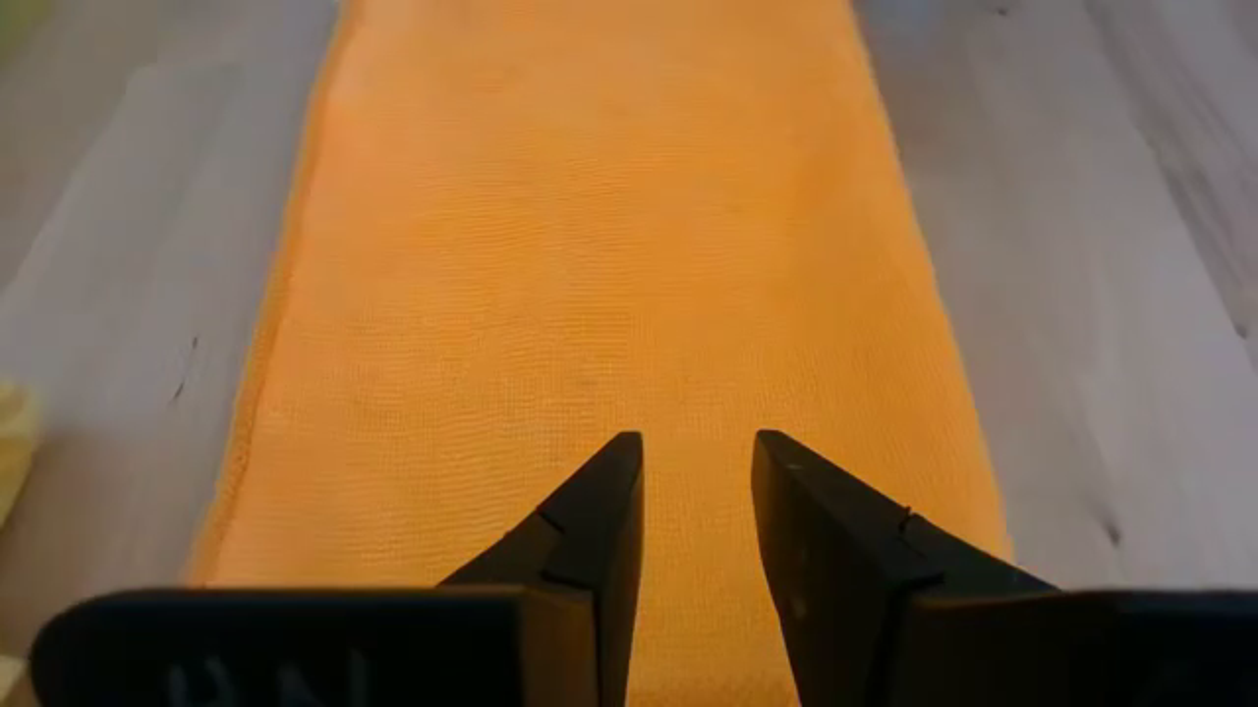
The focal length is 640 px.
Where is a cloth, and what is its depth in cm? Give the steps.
Pixel: (612, 258)
Opposite edges: (250, 353), (958, 353)
Span in the image = 958 - 250 = 708 px
True span ≈ 19.7 cm
Distance from the camera = focal length · true span / span in the image = 640 · 19.7 / 708 = 17.8 cm
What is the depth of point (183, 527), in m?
0.155
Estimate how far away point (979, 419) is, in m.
0.159
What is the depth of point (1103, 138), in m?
0.206
